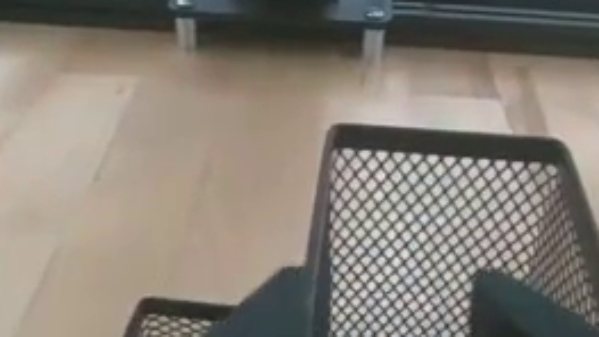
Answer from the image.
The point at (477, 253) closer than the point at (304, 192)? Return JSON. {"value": true}
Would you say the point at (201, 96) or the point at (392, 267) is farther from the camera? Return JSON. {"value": "point at (201, 96)"}
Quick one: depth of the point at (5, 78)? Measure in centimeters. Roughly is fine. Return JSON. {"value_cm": 39}
